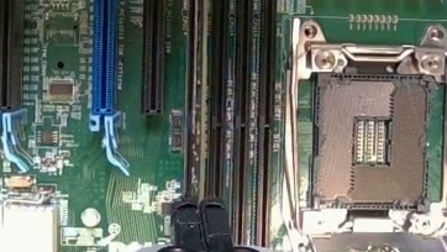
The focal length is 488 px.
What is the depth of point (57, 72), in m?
0.21
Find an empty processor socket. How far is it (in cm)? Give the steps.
Location: (377, 137)
Opposite edges: (371, 208), (374, 76)
Size in the image = sqrt((374 - 371)**2 + (208 - 76)**2) = 132 px
Real size ~ 5.7 cm
Depth = focal length * real size / size in the image = 488 * 5.7 / 132 = 21.1 cm
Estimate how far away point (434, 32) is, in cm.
21.2
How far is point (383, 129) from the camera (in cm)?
21.1
